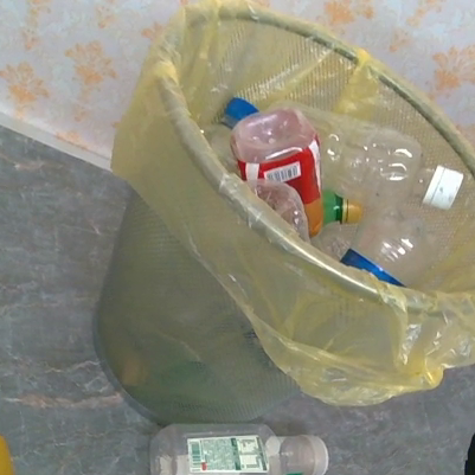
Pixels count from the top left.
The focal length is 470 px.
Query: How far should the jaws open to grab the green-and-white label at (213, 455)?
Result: about 2.8 centimetres
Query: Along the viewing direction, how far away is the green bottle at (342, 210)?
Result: about 42.8 centimetres
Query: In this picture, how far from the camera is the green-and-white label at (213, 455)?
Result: about 37.3 centimetres
